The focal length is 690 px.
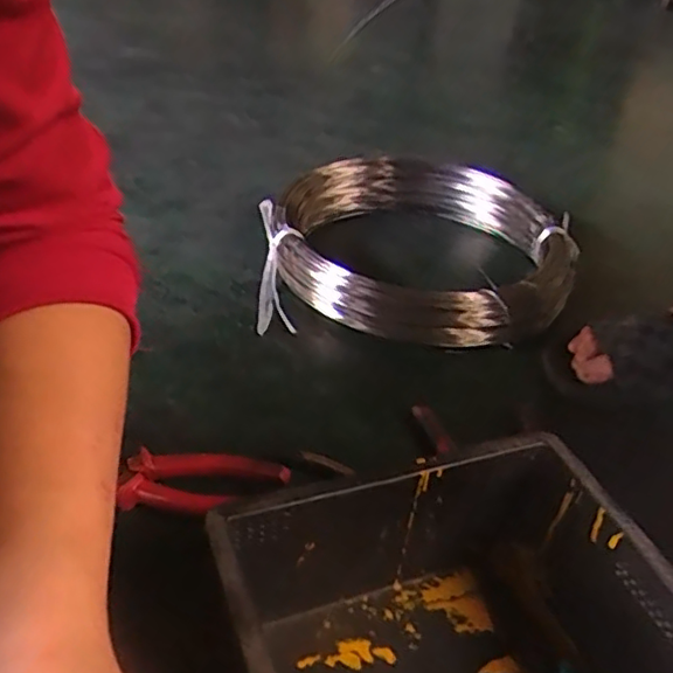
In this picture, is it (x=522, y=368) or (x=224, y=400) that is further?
(x=522, y=368)

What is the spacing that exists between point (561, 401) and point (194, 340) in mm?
376

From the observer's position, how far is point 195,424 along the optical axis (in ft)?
2.030

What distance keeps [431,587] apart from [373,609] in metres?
0.047

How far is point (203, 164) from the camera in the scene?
1.053 m

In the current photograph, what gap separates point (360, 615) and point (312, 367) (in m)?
0.297

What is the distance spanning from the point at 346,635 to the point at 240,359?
0.320 meters

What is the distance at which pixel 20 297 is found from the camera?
27.1cm

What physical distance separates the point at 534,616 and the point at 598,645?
46mm

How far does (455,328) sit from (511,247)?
0.259 m

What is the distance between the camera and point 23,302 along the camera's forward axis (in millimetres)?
271

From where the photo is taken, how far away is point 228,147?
4.205 feet

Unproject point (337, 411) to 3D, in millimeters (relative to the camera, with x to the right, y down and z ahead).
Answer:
(1, 73, 661)

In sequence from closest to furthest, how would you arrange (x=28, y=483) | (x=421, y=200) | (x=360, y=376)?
(x=28, y=483) → (x=360, y=376) → (x=421, y=200)

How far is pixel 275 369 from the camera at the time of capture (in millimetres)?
709

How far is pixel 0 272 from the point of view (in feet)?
0.882

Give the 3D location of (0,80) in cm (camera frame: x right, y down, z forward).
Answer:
(-10.4, -7.9, 21.2)

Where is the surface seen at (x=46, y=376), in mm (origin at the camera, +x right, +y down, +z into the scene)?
(-102, 14, 242)

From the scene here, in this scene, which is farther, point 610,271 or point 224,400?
point 610,271

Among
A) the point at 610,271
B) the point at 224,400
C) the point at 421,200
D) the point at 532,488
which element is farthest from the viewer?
the point at 421,200

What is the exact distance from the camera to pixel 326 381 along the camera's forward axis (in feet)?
2.309

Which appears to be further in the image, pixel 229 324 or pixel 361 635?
pixel 229 324

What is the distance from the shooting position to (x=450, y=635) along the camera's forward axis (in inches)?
18.60
